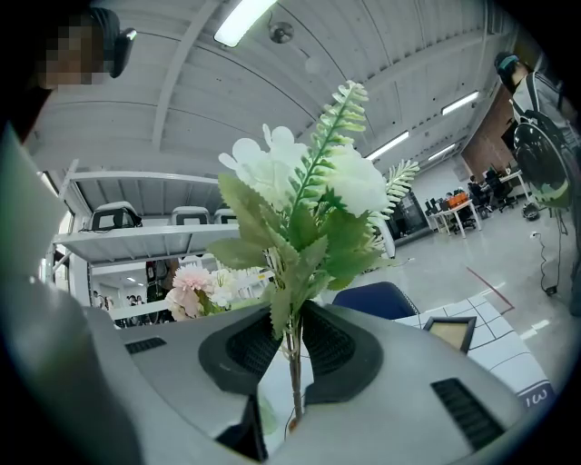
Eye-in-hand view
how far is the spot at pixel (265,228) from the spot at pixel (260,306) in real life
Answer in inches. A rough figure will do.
2 in
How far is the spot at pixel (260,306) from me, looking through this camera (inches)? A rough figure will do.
3 in
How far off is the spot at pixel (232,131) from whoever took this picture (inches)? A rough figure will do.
61 in
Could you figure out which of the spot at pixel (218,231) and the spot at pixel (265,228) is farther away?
the spot at pixel (218,231)
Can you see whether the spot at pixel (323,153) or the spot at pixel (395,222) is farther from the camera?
the spot at pixel (395,222)
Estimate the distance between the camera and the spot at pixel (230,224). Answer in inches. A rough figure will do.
39 in
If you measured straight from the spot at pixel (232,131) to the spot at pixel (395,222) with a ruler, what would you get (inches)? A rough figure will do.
221 in
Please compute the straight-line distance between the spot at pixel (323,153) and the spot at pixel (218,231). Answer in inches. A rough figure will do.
40 in
